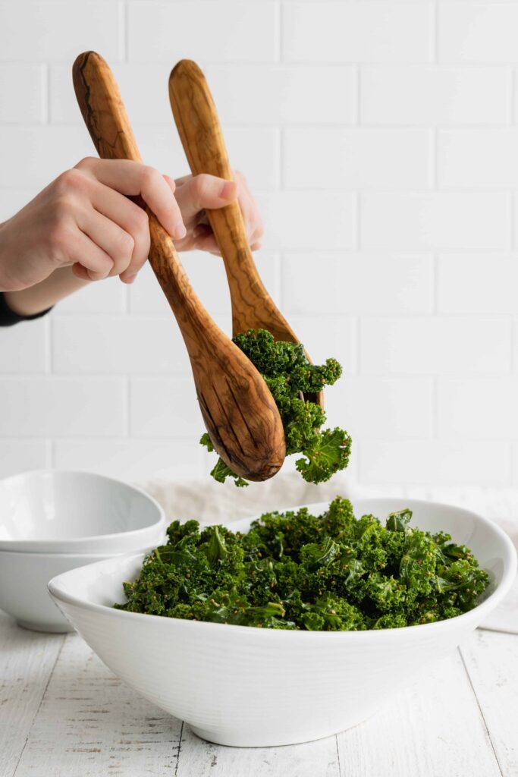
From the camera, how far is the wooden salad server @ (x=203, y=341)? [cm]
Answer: 78.9
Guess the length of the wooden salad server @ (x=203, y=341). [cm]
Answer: 29.0
